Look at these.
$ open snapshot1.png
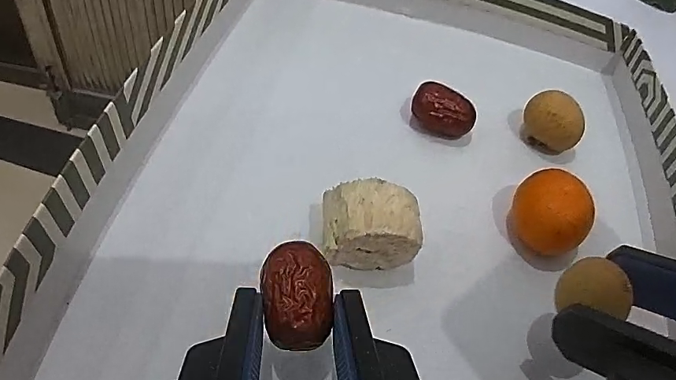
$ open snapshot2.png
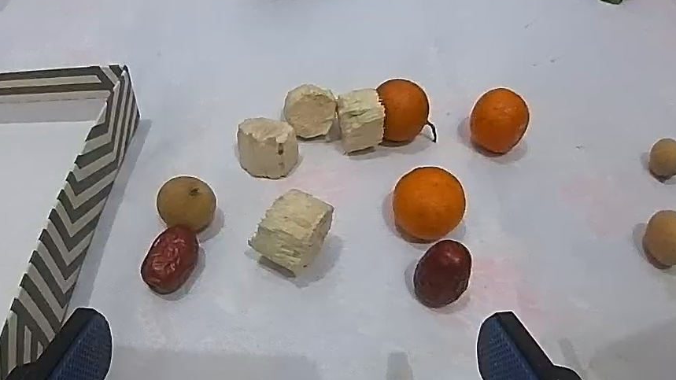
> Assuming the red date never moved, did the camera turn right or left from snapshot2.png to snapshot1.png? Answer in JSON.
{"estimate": "left"}
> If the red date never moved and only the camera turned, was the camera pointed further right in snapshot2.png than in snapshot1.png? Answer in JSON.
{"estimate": "yes"}
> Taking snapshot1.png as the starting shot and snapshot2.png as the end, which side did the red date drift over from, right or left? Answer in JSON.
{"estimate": "right"}
